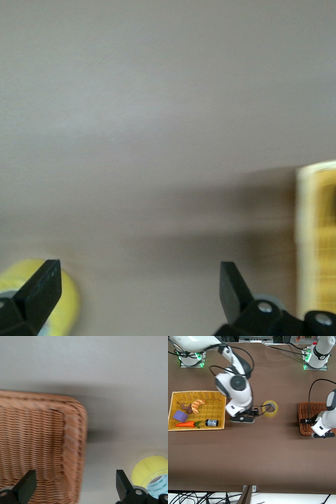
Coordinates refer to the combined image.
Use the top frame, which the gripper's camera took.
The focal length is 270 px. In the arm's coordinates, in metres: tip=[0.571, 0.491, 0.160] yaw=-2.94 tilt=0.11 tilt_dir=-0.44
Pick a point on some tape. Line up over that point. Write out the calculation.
Tape: pixel (72, 297)
Spot straight below the gripper: (162, 210)
Gap right in the picture ≈ -0.111 m
Gap up in the picture ≈ -0.105 m
Picture right, in the arm's axes = (cos(yaw), sin(yaw)) = (cos(-2.94), sin(-2.94)) = (-0.980, -0.200)
Picture up, in the arm's axes = (-sin(yaw), cos(yaw)) = (0.200, -0.980)
Move = gap right × picture right + gap up × picture up = -0.111 × (-0.980, -0.200) + (-0.105) × (0.200, -0.980) = (0.088, 0.125) m
Goal = tip + move = (0.571, 0.491) + (0.088, 0.125) = (0.659, 0.616) m
Length of the move = √(0.088² + 0.125²) = 0.153 m
Already lined up (within 0.02 m)? 0.153 ≥ 0.02, so no
